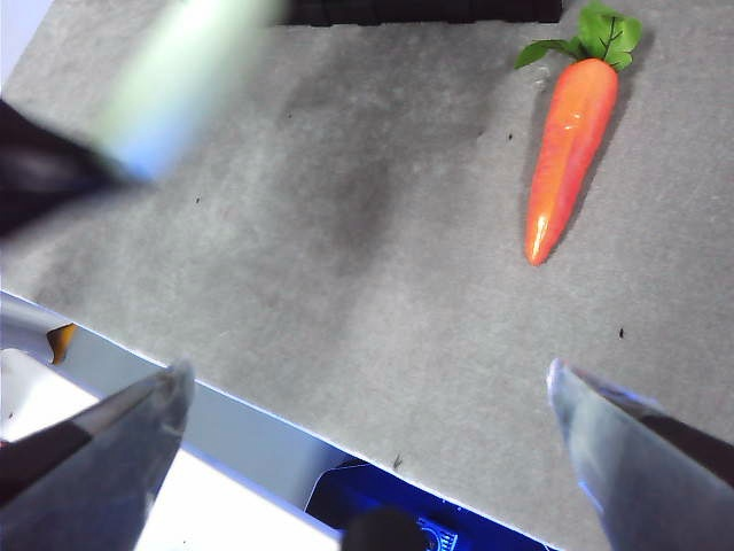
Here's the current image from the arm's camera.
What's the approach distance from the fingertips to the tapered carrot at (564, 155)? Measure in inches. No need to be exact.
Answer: 9 inches.
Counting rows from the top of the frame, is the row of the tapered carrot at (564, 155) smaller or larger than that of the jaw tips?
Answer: Smaller.
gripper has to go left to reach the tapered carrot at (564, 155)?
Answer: No.
